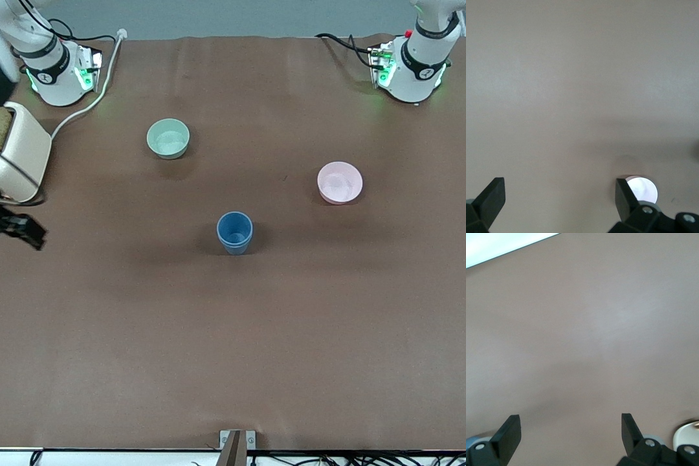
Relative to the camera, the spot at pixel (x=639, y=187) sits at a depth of 629 mm.
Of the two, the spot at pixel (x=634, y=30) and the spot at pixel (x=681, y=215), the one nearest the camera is the spot at pixel (x=681, y=215).
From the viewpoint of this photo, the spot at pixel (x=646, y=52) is 606 mm away.
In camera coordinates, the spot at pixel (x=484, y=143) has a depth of 590 mm.
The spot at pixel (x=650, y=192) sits 624 mm from the camera.
